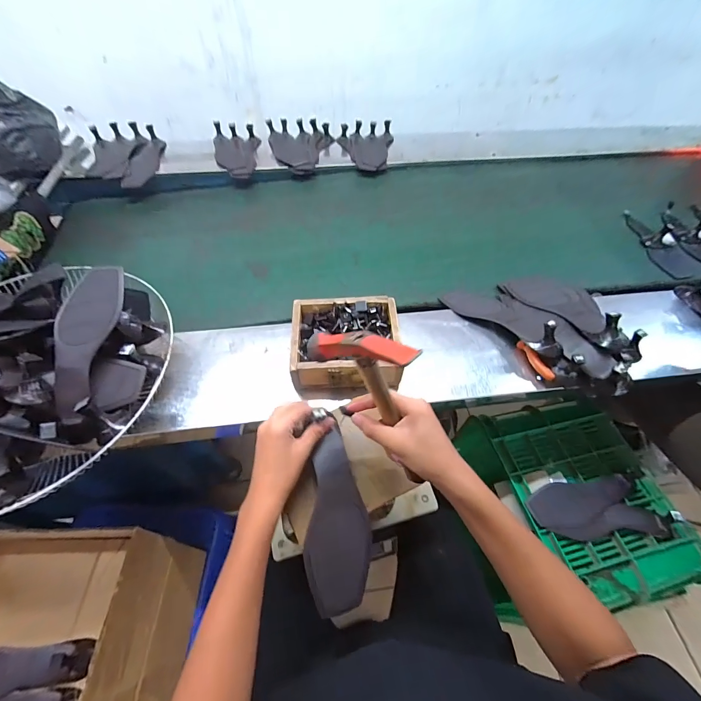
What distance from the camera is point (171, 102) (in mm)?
1607

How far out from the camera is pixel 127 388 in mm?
470

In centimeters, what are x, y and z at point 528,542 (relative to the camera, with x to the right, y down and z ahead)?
(18.4, 19.8, 34.9)

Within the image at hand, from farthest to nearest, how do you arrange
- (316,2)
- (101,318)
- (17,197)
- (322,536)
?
(316,2) → (17,197) → (101,318) → (322,536)

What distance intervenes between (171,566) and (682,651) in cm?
143.7

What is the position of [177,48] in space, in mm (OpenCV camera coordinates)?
(-776, -1354, 1517)

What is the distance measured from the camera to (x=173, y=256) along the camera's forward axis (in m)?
0.776

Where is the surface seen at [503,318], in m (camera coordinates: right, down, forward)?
(0.280, -0.059, 0.622)

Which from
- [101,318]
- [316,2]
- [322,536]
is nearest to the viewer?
[322,536]

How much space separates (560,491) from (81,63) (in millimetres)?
2364

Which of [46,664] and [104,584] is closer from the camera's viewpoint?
[46,664]

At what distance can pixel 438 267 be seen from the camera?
0.779 meters

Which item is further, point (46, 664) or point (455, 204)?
point (455, 204)

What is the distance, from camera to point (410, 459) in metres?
0.360

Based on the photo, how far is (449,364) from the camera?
610 millimetres

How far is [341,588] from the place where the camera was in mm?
402

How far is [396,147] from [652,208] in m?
0.737

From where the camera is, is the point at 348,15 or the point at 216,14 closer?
the point at 216,14

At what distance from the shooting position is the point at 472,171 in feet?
3.383

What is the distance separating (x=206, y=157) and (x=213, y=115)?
0.840 metres

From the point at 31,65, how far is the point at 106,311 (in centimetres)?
181.3

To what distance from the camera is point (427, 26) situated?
1806 mm

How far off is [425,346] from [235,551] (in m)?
0.442
